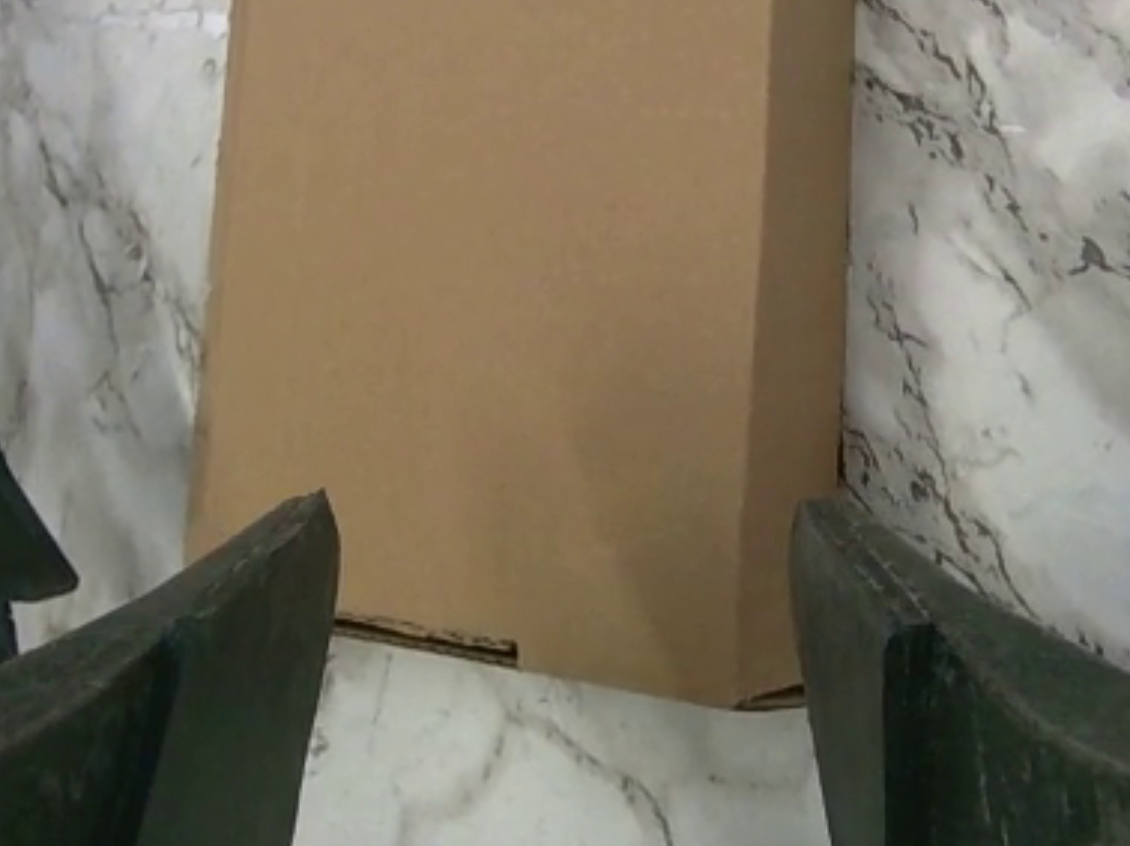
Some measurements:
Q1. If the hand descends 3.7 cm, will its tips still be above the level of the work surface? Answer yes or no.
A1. yes

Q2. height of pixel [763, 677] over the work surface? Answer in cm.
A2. about 2.7 cm

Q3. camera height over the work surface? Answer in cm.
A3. about 18.1 cm

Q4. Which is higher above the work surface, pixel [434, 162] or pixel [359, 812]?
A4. pixel [434, 162]

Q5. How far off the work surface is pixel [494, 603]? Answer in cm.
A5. about 3.3 cm

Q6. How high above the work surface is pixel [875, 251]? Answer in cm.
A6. about 0.0 cm

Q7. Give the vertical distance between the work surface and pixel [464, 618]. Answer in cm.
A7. about 3.3 cm

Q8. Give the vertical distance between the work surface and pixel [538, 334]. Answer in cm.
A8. about 3.3 cm

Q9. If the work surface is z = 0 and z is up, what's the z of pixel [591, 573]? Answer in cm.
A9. about 3.3 cm

